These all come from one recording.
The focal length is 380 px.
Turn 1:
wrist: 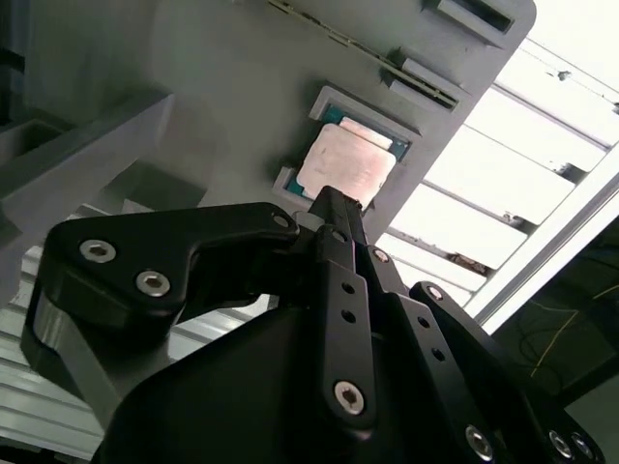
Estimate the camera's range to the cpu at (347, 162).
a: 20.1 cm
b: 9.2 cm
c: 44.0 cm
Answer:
a
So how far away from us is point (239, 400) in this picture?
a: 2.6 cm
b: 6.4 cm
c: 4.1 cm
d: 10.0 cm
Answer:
b
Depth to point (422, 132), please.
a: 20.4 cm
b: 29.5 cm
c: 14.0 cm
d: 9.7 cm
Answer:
a
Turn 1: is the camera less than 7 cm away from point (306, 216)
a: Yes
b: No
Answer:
b
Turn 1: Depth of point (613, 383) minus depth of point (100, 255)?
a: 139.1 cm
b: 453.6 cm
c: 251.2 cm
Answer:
a
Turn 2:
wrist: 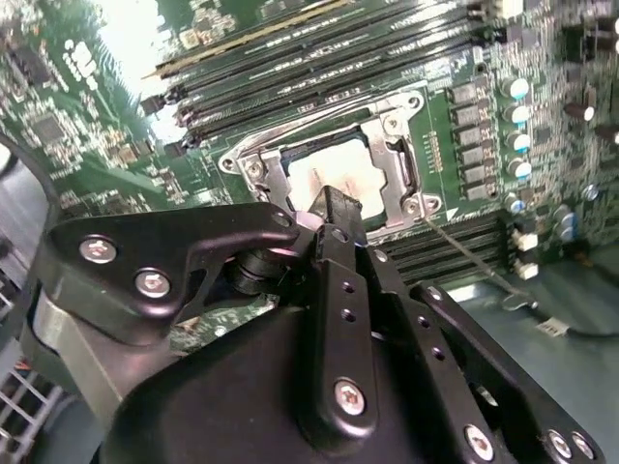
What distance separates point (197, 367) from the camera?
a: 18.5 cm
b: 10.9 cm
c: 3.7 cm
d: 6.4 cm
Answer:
d
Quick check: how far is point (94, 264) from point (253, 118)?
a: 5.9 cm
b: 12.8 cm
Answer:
b
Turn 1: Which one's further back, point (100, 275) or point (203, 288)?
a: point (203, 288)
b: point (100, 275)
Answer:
a
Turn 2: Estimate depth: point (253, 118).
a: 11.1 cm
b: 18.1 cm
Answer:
b
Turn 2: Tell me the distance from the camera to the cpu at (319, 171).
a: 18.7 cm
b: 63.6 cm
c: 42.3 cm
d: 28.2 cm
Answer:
a
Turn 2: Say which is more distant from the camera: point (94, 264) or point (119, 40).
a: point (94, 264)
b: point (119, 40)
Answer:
b
